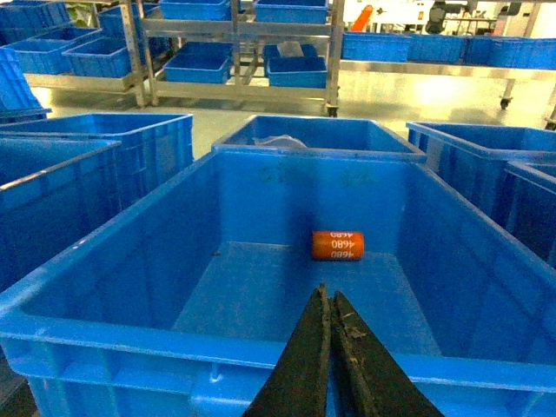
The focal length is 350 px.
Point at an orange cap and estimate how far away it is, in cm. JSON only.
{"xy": [331, 245], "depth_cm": 52.3}
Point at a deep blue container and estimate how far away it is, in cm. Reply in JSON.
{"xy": [470, 155], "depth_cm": 60.2}
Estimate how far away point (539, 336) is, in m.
0.222
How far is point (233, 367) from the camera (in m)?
0.157
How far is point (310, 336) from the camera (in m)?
0.078
